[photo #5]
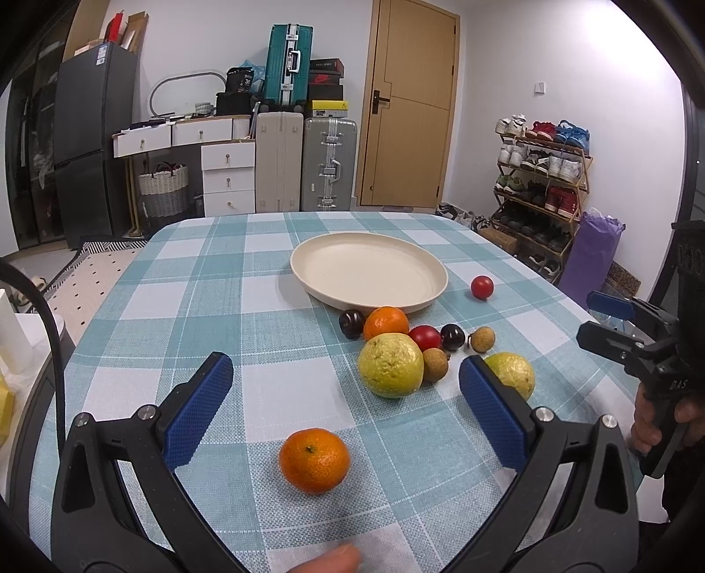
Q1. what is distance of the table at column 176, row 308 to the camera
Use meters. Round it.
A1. The z-distance from the camera to the table at column 176, row 308 is 0.3 m.

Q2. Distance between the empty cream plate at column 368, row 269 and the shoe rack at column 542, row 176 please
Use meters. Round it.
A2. The Euclidean distance from the empty cream plate at column 368, row 269 to the shoe rack at column 542, row 176 measures 1.9 m.

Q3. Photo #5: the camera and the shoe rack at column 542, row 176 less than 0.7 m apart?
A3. Nope

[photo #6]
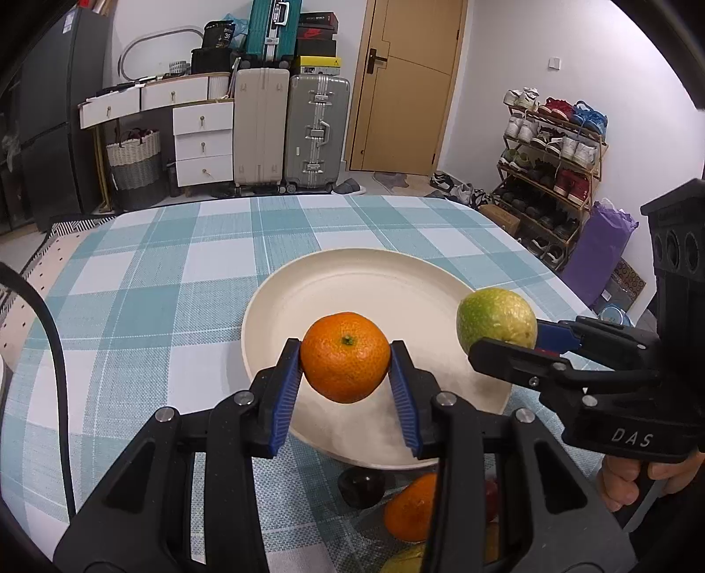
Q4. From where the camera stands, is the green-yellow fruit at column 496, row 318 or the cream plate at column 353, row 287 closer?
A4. The nearer to the camera, of the green-yellow fruit at column 496, row 318 and the cream plate at column 353, row 287, is the green-yellow fruit.

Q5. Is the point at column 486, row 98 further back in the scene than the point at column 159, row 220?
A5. Yep

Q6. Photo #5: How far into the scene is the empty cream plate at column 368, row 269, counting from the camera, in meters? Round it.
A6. Seen from the camera, the empty cream plate at column 368, row 269 lies at a depth of 0.4 m.

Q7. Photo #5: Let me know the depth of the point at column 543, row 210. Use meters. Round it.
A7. The point at column 543, row 210 has a depth from the camera of 1.6 m.

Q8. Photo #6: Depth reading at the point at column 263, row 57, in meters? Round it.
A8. The camera is separated from the point at column 263, row 57 by 1.2 m.

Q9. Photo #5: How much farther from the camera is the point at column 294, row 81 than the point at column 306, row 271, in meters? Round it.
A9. With the point at column 306, row 271 set to zero depth, the point at column 294, row 81 sits at 1.2 m.

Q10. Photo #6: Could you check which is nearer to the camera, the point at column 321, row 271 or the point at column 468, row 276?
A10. Depth-wise, of the point at column 321, row 271 and the point at column 468, row 276, the nearer is the point at column 321, row 271.

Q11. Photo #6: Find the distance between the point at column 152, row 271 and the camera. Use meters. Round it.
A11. In camera coordinates, the point at column 152, row 271 has a depth of 0.3 m.

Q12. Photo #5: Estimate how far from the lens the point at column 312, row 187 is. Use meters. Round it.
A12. The depth of the point at column 312, row 187 is 2.0 m.

